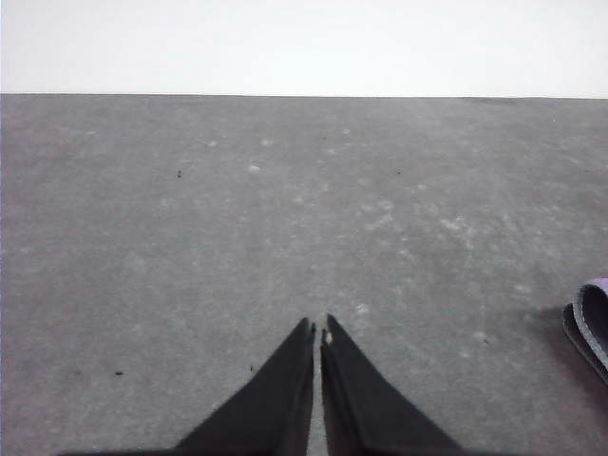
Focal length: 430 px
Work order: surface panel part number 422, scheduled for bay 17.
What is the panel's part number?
The panel's part number is 422.
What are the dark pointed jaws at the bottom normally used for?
gripping and picking up objects
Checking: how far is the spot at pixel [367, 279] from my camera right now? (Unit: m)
From the lens, the spot at pixel [367, 279] is about 0.324 m away.
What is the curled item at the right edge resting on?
The curled item is on the grey speckled surface.
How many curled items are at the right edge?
There is one curled item at the right edge.
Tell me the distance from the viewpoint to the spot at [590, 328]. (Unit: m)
The distance from the camera to the spot at [590, 328] is 0.260 m.
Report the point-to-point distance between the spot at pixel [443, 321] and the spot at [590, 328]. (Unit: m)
A string stretched from the spot at pixel [443, 321] to the spot at [590, 328] would measure 0.085 m.
